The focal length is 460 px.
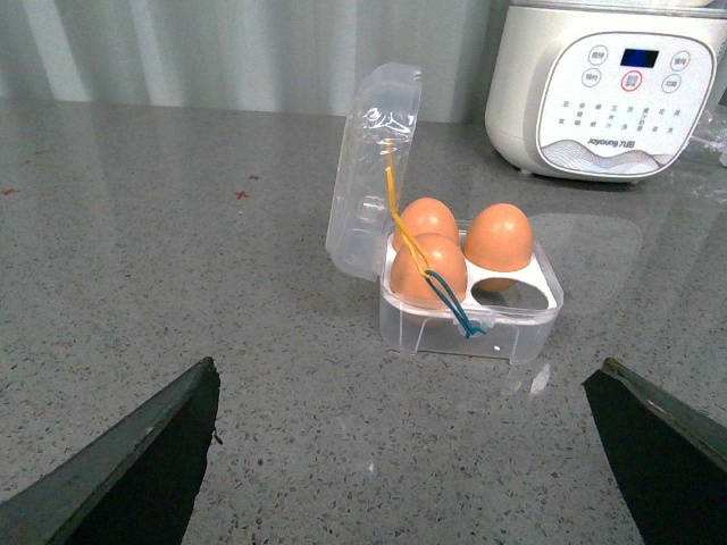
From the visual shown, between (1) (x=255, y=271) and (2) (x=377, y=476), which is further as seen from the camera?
(1) (x=255, y=271)

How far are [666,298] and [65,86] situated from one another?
2.846 ft

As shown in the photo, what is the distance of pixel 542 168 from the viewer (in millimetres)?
491

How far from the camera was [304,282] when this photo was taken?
31.1 cm

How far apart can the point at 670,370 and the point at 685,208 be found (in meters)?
0.292

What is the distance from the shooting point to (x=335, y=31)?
2.191 feet

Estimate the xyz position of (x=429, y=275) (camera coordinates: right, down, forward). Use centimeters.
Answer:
(3.4, -0.2, 23.0)

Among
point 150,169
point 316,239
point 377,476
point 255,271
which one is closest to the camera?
point 377,476

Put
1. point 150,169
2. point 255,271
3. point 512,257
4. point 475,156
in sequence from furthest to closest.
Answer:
1. point 475,156
2. point 150,169
3. point 255,271
4. point 512,257

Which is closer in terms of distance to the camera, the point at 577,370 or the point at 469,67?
the point at 577,370

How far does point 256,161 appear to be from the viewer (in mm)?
520

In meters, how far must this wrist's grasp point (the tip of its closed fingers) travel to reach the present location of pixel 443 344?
0.153

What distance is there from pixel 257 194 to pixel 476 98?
438 millimetres

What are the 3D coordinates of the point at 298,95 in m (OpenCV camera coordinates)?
(-0.103, -0.292, 0.718)

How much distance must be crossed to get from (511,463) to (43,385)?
22.6 centimetres

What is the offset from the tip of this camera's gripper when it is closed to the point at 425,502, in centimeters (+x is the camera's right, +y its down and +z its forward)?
(1.6, 6.8, 7.9)

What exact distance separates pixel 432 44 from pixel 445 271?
22.04 inches

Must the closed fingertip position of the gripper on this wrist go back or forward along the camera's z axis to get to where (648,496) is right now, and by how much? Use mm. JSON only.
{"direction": "back", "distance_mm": 18}

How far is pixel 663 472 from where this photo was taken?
7.9cm

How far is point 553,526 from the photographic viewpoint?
0.174 meters

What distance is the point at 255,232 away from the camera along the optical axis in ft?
1.214

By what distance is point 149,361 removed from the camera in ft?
0.785

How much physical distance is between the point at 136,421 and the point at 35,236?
0.351 m

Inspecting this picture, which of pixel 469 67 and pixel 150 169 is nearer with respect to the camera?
pixel 150 169

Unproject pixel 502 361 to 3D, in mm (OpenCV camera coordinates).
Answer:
(78, 46, 252)

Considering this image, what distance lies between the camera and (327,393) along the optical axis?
0.745 ft

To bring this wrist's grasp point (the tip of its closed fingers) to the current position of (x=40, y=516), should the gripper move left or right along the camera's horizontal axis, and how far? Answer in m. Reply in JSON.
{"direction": "left", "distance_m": 0.050}
